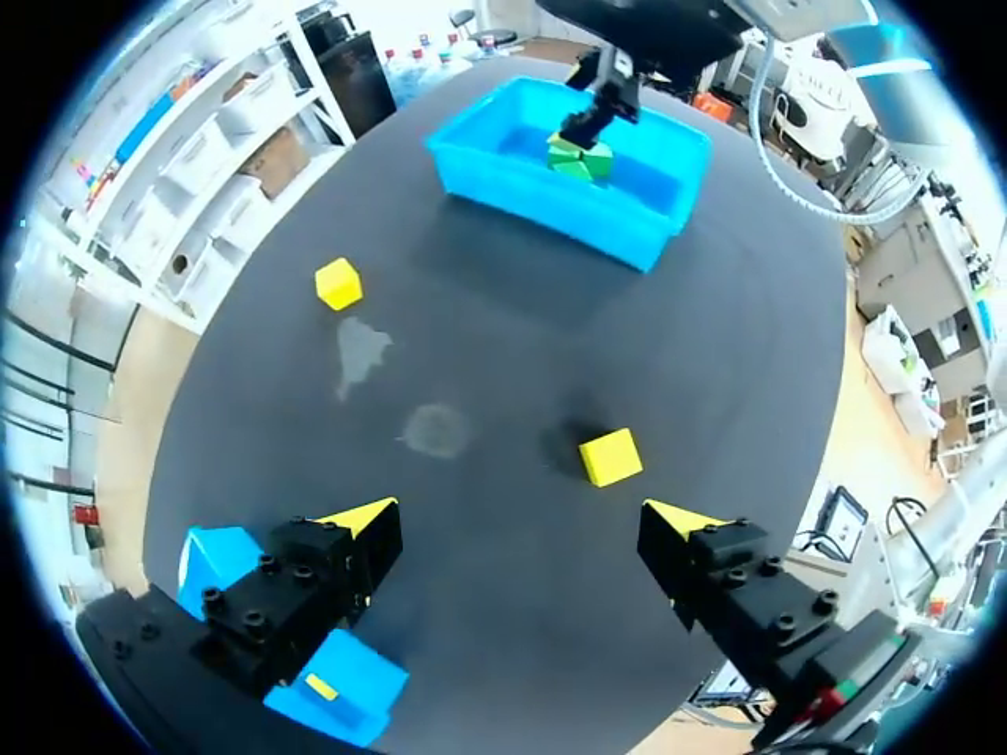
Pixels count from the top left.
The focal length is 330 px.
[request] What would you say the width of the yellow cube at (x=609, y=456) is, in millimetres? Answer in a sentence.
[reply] A grasp on the yellow cube at (x=609, y=456) requires a jaw opening of about 35 millimetres.
